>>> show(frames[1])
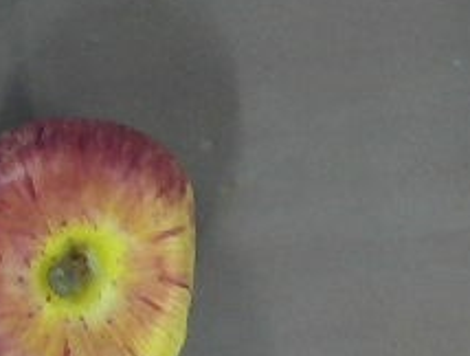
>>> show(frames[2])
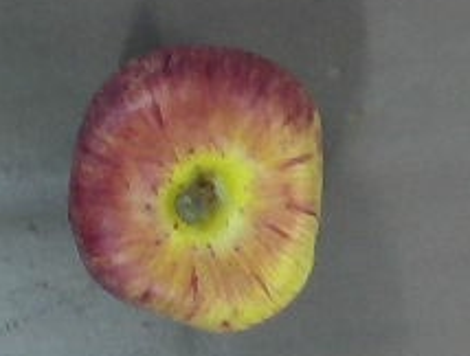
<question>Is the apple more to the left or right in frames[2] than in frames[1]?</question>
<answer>right</answer>
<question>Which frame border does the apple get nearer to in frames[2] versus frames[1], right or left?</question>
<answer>right</answer>
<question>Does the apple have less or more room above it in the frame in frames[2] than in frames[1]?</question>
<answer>less</answer>
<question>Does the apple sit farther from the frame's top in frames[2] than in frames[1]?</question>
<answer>no</answer>
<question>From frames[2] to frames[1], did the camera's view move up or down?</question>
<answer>up</answer>
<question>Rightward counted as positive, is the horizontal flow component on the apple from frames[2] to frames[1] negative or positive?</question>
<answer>negative</answer>
